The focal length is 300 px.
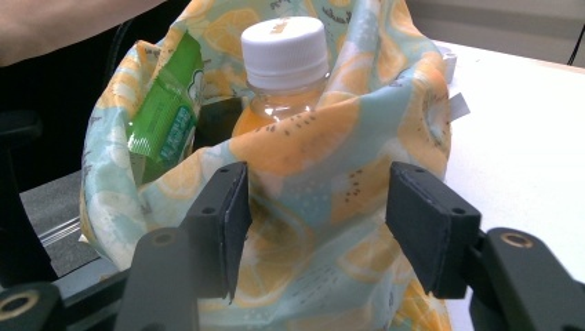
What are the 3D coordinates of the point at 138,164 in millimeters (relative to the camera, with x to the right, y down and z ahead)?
(-87, 0, 170)

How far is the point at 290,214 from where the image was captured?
0.12 metres

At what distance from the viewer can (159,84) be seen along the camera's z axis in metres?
0.20

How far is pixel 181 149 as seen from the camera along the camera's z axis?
20.1 centimetres

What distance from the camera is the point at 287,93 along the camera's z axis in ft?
0.38

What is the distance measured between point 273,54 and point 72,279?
425mm

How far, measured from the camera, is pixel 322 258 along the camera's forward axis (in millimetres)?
121

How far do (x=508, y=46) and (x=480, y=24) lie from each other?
0.16 meters

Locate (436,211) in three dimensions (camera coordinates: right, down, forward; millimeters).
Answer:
(33, 11, 69)

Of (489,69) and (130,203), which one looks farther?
(489,69)

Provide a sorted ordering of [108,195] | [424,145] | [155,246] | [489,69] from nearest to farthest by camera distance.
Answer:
[155,246] < [424,145] < [108,195] < [489,69]

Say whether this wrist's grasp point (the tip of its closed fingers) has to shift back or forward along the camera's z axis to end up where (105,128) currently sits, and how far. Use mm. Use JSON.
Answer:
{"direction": "forward", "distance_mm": 47}

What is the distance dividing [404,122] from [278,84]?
49 millimetres

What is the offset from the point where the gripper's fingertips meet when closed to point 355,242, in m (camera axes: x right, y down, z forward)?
(0.017, 0.024, 0.008)

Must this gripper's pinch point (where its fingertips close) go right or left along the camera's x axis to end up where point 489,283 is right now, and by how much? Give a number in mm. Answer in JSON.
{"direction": "right", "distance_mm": 31}

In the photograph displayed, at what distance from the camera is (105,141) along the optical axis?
0.504ft

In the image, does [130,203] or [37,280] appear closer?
[130,203]

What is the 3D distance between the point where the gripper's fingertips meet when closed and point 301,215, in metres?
0.01

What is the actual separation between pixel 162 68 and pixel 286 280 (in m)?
0.17

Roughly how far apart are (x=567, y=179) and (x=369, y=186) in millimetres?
246

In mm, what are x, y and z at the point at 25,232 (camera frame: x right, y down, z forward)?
(-397, 101, 444)

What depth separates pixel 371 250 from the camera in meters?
0.12

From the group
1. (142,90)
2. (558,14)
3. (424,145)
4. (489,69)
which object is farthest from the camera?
(558,14)

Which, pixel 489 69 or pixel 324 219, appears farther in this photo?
pixel 489 69

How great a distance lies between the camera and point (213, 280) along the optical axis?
71 millimetres

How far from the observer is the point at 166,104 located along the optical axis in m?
0.20

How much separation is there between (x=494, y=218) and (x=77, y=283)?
45.3cm
